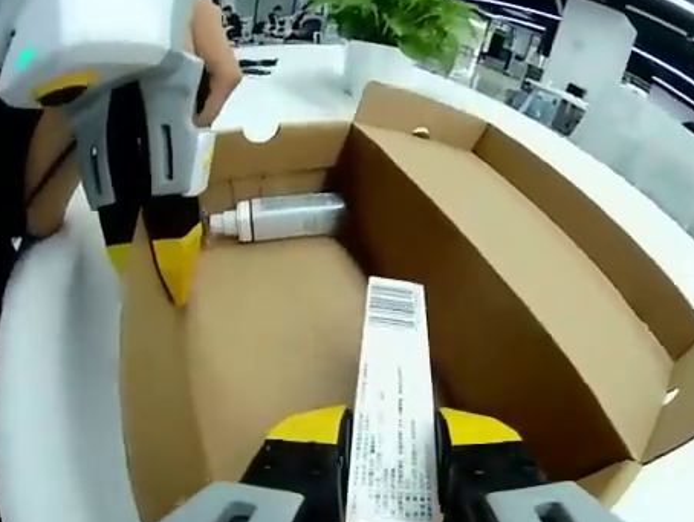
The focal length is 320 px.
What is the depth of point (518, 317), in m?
0.144
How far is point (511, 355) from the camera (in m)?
0.149
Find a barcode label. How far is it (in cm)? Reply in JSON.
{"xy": [392, 306], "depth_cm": 14.0}
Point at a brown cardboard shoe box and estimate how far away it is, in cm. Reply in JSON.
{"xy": [564, 336], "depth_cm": 13.3}
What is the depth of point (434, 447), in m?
0.093
